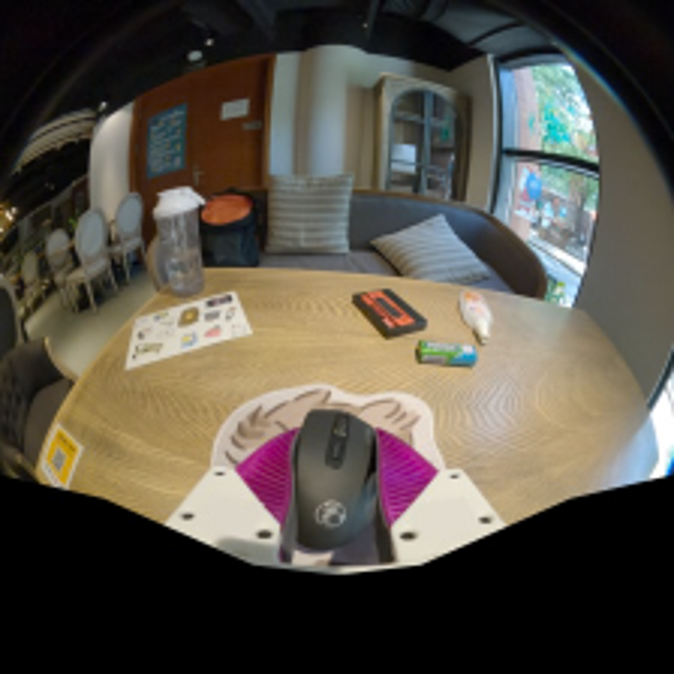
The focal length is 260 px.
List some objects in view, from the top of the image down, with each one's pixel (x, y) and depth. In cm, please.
striped pillow: [305, 215], 121.9 cm
clear plastic water bottle: [176, 215], 36.4 cm
black bag: [230, 227], 107.0 cm
striped pillow: [431, 248], 115.9 cm
black red cassette box: [386, 311], 43.0 cm
white plastic bottle: [476, 314], 42.5 cm
sticker sheet: [221, 317], 42.1 cm
green cylindrical package: [428, 353], 34.3 cm

